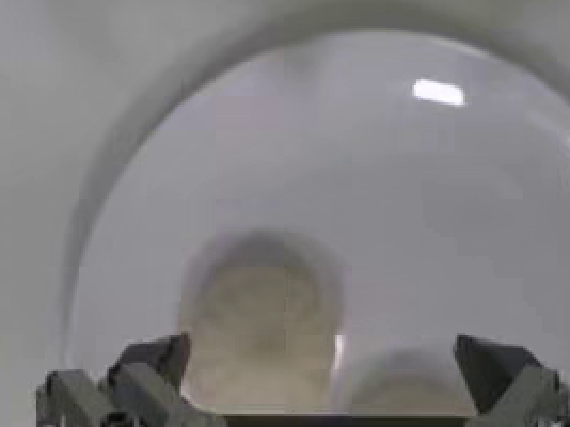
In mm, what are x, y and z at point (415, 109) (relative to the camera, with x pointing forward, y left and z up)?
(372, -69, 55)

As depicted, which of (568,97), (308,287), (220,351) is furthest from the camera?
(568,97)

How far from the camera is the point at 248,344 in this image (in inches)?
12.83

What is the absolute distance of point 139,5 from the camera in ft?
1.206

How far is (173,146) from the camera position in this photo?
350mm

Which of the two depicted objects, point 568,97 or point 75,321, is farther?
point 568,97

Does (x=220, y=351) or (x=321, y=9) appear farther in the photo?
(x=321, y=9)

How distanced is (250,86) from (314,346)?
13.1cm

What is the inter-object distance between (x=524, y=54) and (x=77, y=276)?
0.267 m

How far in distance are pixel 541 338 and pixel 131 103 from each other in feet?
0.833

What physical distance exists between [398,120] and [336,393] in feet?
0.484

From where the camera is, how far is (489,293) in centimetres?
38.4

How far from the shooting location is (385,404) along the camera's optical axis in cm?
37.1

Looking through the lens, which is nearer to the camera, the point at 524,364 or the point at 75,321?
the point at 524,364

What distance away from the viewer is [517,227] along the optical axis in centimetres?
38.4

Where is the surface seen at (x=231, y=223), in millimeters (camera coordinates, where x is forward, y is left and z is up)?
(366, 27, -5)

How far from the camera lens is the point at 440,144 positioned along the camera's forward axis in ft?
1.237

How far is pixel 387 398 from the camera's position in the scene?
374mm

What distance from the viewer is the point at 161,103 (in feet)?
1.211

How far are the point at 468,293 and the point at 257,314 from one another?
0.124 meters

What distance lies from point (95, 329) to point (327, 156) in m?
0.146

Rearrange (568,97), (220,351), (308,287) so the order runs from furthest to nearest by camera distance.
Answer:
(568,97) > (308,287) > (220,351)

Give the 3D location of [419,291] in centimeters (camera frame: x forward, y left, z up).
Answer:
(38.0, -7.2, -4.2)
